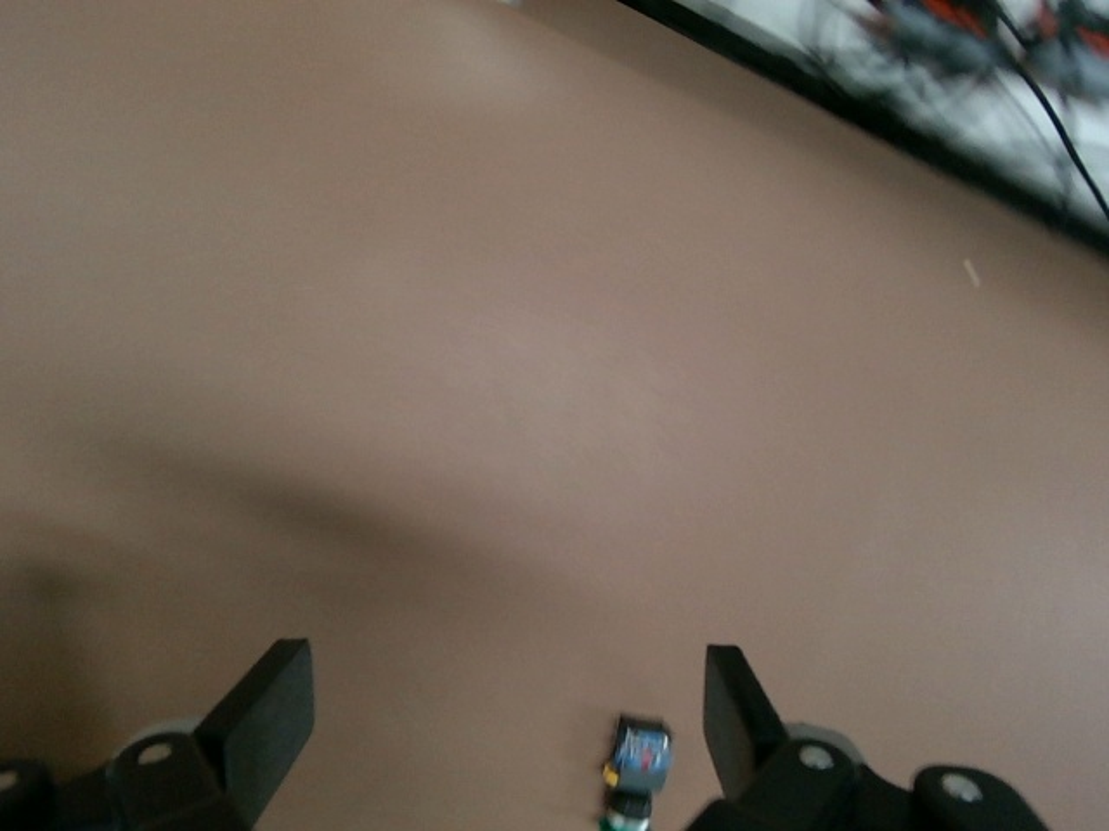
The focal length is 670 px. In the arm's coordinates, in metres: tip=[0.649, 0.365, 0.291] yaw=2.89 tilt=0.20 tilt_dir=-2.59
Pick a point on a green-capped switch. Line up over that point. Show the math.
Green-capped switch: at (636, 762)
Spot straight below the gripper: (478, 519)
Error right in the image ≈ 0.101 m
Error up in the image ≈ -0.163 m
Image right, in the arm's axes = (cos(yaw), sin(yaw)) = (cos(2.89), sin(2.89)) = (-0.969, 0.249)
Image up, in the arm's axes = (-sin(yaw), cos(yaw)) = (-0.249, -0.969)
Move = error right × image right + error up × image up = 0.101 × (-0.969, 0.249) + (-0.163) × (-0.249, -0.969) = (-0.057, 0.183) m
Target = tip + move = (0.649, 0.365) + (-0.057, 0.183) = (0.592, 0.548) m
Distance to move = √((-0.057)² + 0.183²) = 0.192 m
Lined up already (within 0.02 m)? 0.192 ≥ 0.02, so no
